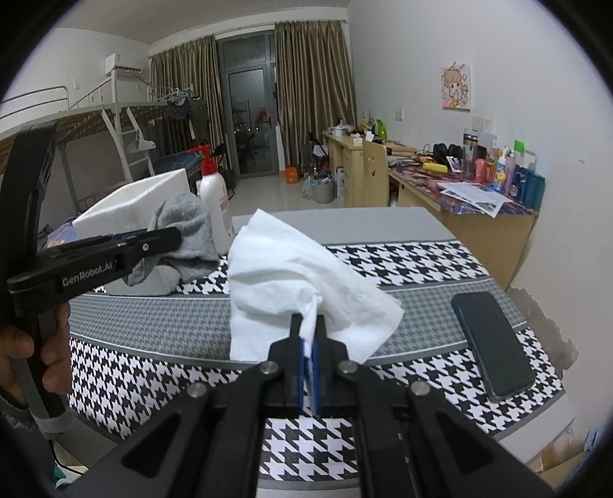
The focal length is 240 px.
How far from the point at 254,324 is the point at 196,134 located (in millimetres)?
3753

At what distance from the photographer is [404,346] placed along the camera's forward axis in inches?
9.34

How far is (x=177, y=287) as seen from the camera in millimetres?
348

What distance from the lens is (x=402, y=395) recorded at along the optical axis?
0.065 meters

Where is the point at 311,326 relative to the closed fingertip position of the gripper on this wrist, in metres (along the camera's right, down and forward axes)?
(0.001, -0.006, -0.022)

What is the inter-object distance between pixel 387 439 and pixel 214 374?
228 millimetres

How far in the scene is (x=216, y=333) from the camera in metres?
0.269

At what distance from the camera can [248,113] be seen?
3.274 m

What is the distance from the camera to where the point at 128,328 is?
269 mm

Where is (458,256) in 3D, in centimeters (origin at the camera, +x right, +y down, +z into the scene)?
(28.3, -0.9, 37.3)

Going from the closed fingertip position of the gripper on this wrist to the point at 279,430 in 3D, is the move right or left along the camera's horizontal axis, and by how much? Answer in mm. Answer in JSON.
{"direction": "left", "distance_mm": 26}

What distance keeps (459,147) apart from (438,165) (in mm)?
293

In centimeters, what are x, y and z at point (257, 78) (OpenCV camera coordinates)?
(-81.2, -299.3, 292.8)

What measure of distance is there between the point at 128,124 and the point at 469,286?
388.5 centimetres

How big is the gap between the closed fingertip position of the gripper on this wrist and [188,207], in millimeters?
143

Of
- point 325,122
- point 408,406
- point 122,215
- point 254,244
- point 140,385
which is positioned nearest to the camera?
point 408,406

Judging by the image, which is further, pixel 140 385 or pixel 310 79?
pixel 310 79

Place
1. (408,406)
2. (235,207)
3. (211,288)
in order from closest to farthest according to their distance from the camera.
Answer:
1. (408,406)
2. (211,288)
3. (235,207)

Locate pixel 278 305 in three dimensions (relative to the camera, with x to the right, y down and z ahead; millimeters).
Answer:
(-15, 24, 124)

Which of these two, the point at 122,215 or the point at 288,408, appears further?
the point at 122,215

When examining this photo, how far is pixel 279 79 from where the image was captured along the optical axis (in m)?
2.825

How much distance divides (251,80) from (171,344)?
4154mm

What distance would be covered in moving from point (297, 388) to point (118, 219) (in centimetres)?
32.9

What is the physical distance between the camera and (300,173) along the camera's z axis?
3.546 m

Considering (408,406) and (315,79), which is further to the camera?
(315,79)

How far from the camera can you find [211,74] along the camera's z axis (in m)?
2.629

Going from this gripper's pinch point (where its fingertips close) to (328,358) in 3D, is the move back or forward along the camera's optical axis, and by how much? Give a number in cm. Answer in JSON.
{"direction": "back", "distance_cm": 4.6}
